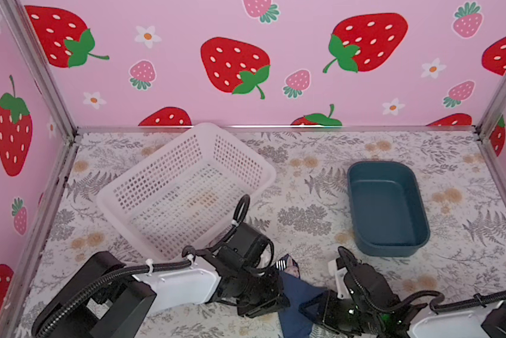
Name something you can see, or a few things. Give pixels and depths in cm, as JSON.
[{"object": "white perforated plastic basket", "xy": [180, 199], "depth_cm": 107.9}, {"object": "teal plastic tray", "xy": [385, 200], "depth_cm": 108.4}]
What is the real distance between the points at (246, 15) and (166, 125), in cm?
40.4
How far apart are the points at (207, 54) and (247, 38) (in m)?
0.114
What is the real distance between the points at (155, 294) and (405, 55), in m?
0.894
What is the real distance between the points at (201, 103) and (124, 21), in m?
0.291
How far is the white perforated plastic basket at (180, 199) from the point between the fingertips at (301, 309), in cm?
39.8
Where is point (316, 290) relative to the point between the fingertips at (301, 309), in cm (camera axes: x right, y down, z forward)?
3.4, -3.4, 2.2
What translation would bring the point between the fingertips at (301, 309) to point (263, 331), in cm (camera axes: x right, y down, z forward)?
-8.0, 3.7, -1.9
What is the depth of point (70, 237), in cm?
102.3
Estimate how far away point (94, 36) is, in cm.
105.9
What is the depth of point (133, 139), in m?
1.223
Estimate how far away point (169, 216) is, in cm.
105.4
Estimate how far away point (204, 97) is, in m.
1.190
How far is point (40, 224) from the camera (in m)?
1.100
